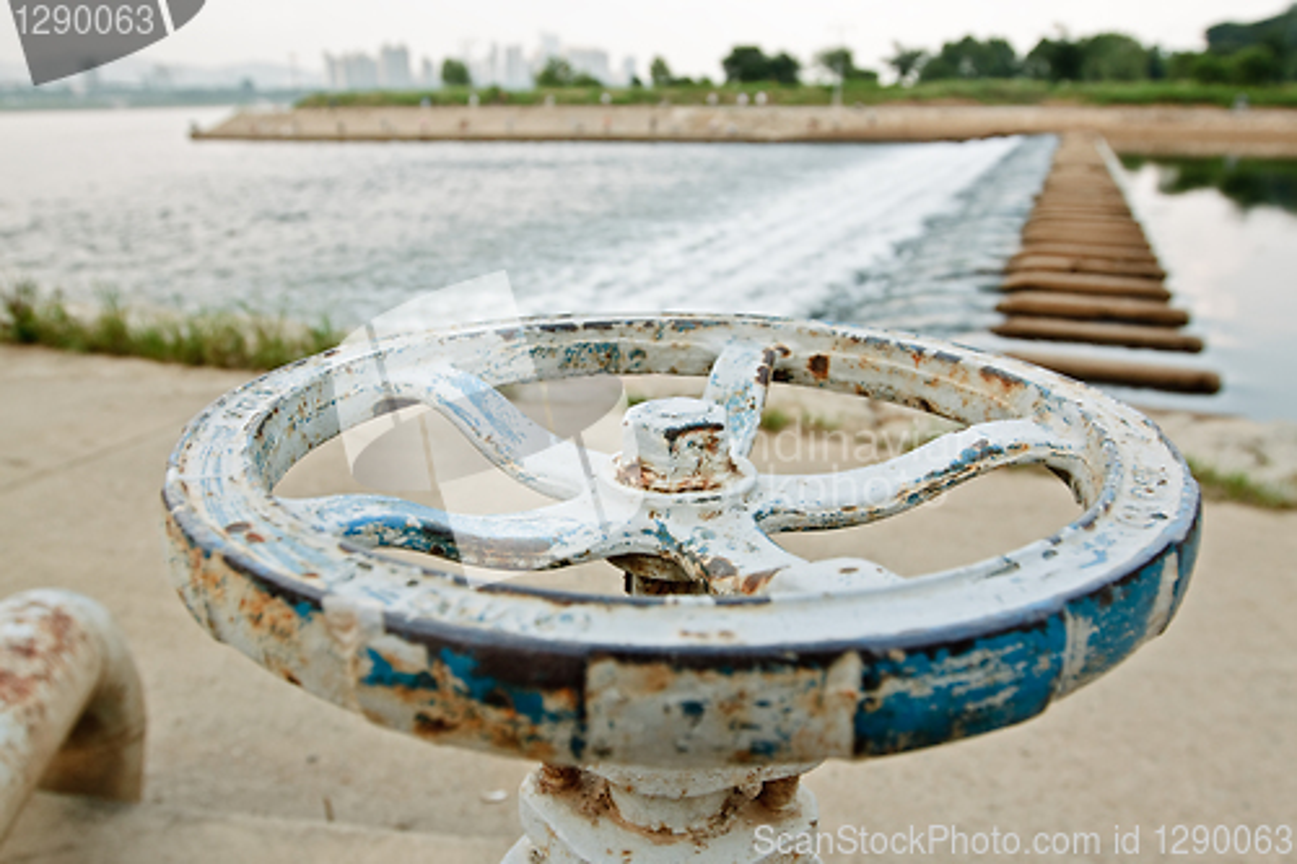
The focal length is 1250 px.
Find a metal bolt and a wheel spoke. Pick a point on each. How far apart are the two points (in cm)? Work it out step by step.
Metal bolt: at (675, 447), depth ≈ 53.9 cm
Wheel spoke: at (470, 533), depth ≈ 52.6 cm
Gap across the image ≈ 9.3 cm
Depth gap = 53.9 - 52.6 = 1.3 cm
Total distance = sqrt(gap across the image^2 + depth gap^2) = sqrt(9.3^2 + 1.3^2) = 9.4 cm
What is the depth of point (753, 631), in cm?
38.2
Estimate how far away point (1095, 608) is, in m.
0.405
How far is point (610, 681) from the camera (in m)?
0.376
